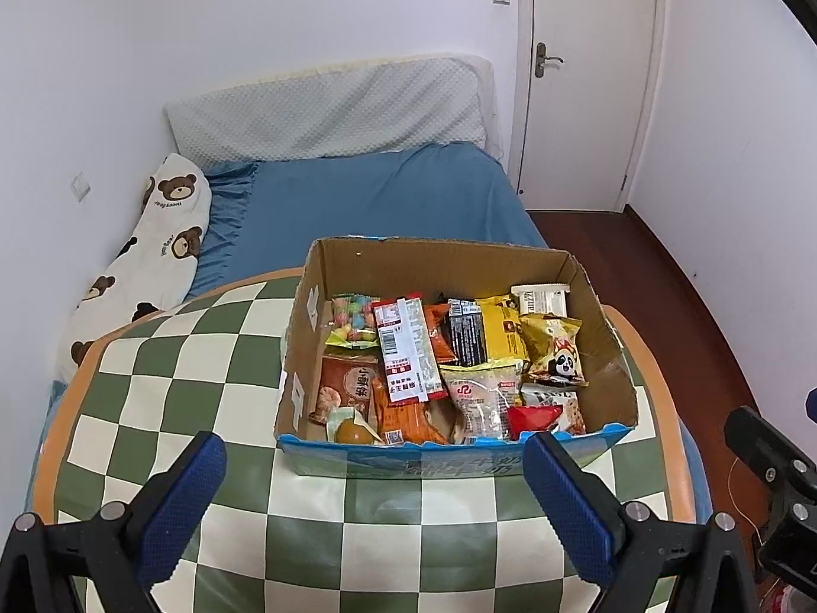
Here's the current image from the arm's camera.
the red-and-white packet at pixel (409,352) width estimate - 2.1 inches
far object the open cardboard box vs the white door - The white door
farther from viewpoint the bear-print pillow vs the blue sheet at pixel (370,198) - The blue sheet
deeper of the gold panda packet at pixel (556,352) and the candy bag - The candy bag
